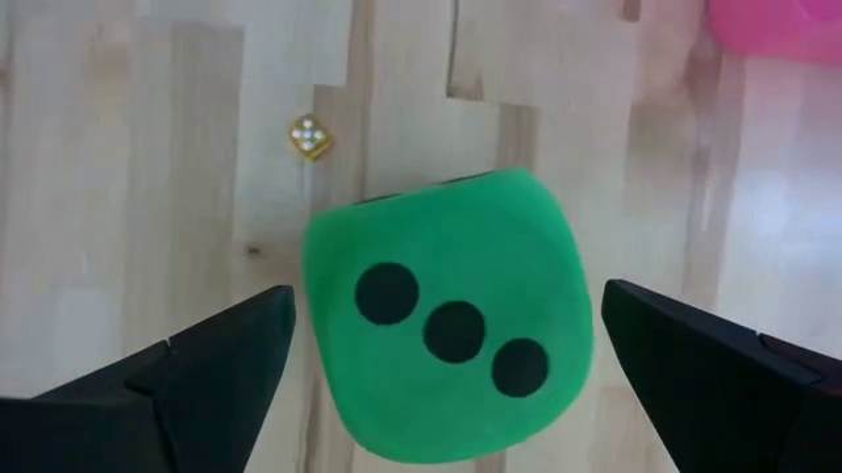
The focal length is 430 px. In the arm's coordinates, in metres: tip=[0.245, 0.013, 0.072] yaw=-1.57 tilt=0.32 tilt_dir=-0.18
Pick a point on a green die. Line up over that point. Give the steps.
Green die: pixel (445, 276)
Going straight down, the gripper lands at: (459, 305)
Gap right in the picture ≈ -0.004 m
Gap up in the picture ≈ 0.008 m
Picture right, in the arm's axes = (cos(yaw), sin(yaw)) = (cos(-1.57), sin(-1.57)) = (0.001, -1.000)
Picture up, in the arm's axes = (-sin(yaw), cos(yaw)) = (1.000, 0.001)
Move = gap right × picture right + gap up × picture up = -0.004 × (0.001, -1.000) + 0.008 × (1.000, 0.001) = (0.008, 0.004) m
Target = tip + move = (0.245, 0.013) + (0.008, 0.004) = (0.253, 0.017) m
Distance to move = √(0.008² + 0.004²) = 0.009 m
Already lined up (within 0.02 m)? 0.009 < 0.02, so yes
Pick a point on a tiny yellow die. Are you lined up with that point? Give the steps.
Tiny yellow die: pixel (311, 139)
Going straight down, the gripper lands at: (459, 305)
Gap right in the picture ≈ -0.053 m
Gap up in the picture ≈ 0.055 m
Picture right, in the arm's axes = (cos(yaw), sin(yaw)) = (cos(-1.57), sin(-1.57)) = (0.001, -1.000)
Picture up, in the arm's axes = (-sin(yaw), cos(yaw)) = (1.000, 0.001)
Move = gap right × picture right + gap up × picture up = -0.053 × (0.001, -1.000) + 0.055 × (1.000, 0.001) = (0.055, 0.053) m
Target = tip + move = (0.245, 0.013) + (0.055, 0.053) = (0.300, 0.066) m
Distance to move = √(0.055² + 0.053²) = 0.076 m
Lined up (within 0.02 m)? 0.076 ≥ 0.02, so no
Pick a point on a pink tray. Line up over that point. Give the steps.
Pink tray: pixel (776, 28)
Going straight down, the gripper lands at: (459, 305)
Gap right in the picture ≈ 0.148 m
Gap up in the picture ≈ 0.105 m
Picture right, in the arm's axes = (cos(yaw), sin(yaw)) = (cos(-1.57), sin(-1.57)) = (0.001, -1.000)
Picture up, in the arm's axes = (-sin(yaw), cos(yaw)) = (1.000, 0.001)
Move = gap right × picture right + gap up × picture up = 0.148 × (0.001, -1.000) + 0.105 × (1.000, 0.001) = (0.105, -0.148) m
Target = tip + move = (0.245, 0.013) + (0.105, -0.148) = (0.350, -0.135) m
Distance to move = √(0.105² + (-0.148)²) = 0.181 m
Already lined up (within 0.02 m)? 0.181 ≥ 0.02, so no
